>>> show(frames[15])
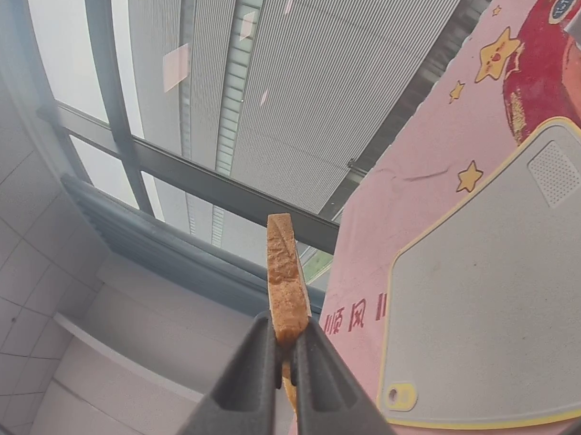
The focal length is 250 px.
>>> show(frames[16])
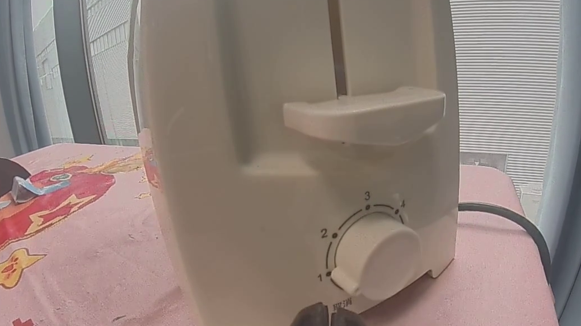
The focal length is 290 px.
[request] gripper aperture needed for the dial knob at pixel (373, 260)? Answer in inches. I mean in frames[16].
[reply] 1.3
